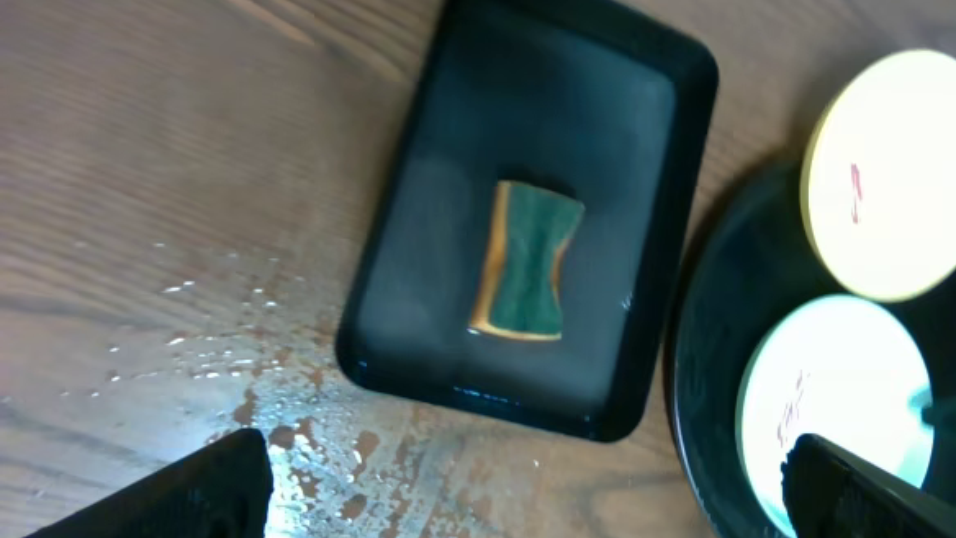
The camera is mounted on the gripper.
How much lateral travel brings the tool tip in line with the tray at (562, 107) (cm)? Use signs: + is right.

2.3

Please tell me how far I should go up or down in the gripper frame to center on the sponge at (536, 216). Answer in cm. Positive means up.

-3.9

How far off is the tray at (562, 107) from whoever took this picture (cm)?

36.2

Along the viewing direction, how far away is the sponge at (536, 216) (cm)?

32.0

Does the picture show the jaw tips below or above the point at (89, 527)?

Above

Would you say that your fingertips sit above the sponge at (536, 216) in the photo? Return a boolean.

False

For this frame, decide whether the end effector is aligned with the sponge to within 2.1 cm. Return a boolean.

False

